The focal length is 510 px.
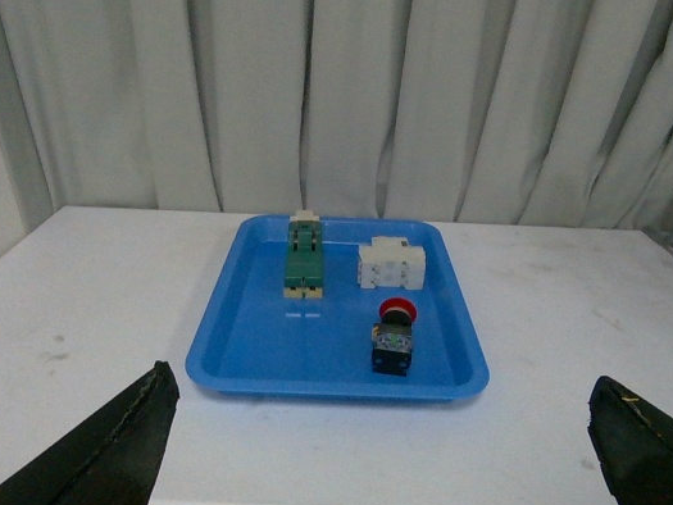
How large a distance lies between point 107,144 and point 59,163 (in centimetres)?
8.2

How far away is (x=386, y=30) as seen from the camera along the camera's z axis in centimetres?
61.3

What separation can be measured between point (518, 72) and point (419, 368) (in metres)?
0.398

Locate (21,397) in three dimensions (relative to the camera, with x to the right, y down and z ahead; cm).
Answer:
(-27.8, 12.8, 44.0)

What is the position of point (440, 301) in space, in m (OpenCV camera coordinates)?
(0.114, 0.054, 0.562)

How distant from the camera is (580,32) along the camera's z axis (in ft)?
2.059

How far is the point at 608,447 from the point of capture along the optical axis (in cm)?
9.3

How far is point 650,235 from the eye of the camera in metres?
0.751

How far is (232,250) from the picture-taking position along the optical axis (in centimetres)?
60.7

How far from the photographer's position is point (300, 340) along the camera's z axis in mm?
517

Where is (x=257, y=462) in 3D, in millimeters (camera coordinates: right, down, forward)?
(-61, 162, 390)

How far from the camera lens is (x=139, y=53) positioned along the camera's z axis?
2.079 ft

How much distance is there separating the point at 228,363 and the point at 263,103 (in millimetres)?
353

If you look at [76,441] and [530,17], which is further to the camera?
[530,17]

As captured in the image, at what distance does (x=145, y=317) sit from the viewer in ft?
1.788

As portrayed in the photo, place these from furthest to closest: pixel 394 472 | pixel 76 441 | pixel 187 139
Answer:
pixel 187 139
pixel 394 472
pixel 76 441

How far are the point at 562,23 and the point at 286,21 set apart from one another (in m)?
0.331

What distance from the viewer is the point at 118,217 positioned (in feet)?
2.465

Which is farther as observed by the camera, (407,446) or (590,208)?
(590,208)

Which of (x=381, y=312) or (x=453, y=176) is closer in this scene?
(x=381, y=312)

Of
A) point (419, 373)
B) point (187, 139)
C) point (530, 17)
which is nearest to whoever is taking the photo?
point (419, 373)

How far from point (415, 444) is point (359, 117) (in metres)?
0.425

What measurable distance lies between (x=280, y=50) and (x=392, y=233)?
0.892 feet
